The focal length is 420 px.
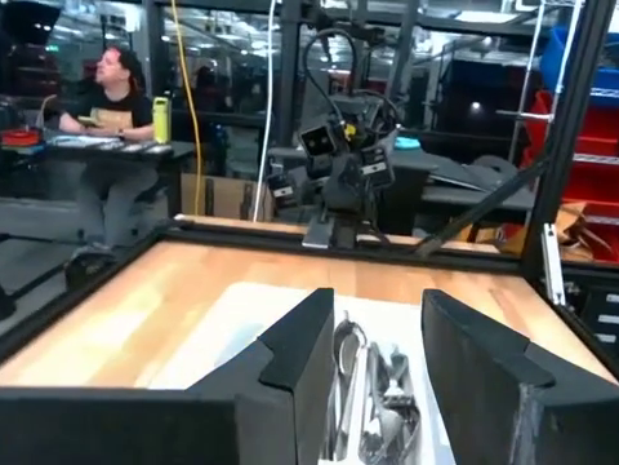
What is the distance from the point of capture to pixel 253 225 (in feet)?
3.154

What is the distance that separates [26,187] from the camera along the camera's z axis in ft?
11.980

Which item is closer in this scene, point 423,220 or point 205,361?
point 205,361

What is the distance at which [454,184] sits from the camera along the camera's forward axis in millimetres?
1179

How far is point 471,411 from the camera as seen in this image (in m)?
0.074

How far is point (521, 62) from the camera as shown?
3136mm

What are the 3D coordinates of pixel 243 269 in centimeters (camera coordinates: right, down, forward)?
(-11.5, 6.5, 74.0)

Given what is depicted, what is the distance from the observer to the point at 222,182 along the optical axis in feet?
11.832

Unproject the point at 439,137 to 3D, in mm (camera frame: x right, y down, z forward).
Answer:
(1075, -783, 3404)

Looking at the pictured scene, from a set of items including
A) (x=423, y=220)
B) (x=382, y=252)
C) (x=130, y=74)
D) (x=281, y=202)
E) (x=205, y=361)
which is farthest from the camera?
(x=130, y=74)

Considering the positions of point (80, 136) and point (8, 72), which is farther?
point (8, 72)

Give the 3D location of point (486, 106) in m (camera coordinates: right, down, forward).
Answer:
(1.420, -1.006, 3.266)

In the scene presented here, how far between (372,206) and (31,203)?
384.1 centimetres

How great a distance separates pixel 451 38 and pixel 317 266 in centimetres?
315.4

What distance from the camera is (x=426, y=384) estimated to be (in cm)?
46.3

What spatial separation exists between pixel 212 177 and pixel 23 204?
1686 mm

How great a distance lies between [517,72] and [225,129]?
7.764 ft

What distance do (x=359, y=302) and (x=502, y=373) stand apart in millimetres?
495

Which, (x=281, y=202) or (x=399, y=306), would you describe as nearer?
(x=399, y=306)

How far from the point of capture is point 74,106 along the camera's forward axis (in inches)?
104.72

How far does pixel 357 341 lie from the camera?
0.476 m

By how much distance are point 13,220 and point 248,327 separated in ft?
12.333

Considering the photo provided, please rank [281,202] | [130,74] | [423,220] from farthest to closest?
[130,74], [423,220], [281,202]
